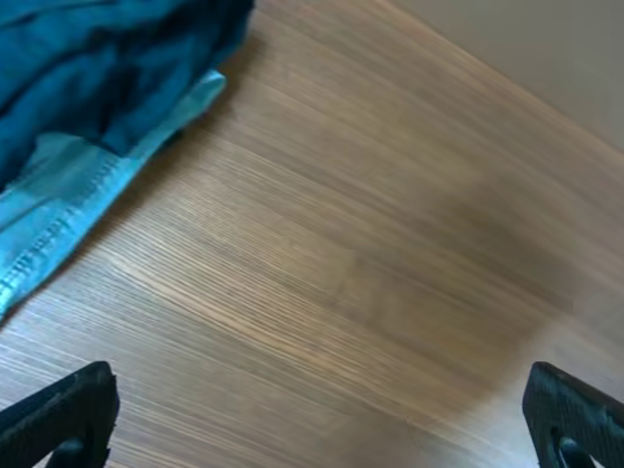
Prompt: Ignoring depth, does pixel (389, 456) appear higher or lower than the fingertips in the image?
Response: Lower

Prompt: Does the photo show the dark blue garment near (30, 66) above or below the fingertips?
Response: Above

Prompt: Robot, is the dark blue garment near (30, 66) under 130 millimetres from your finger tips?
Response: No

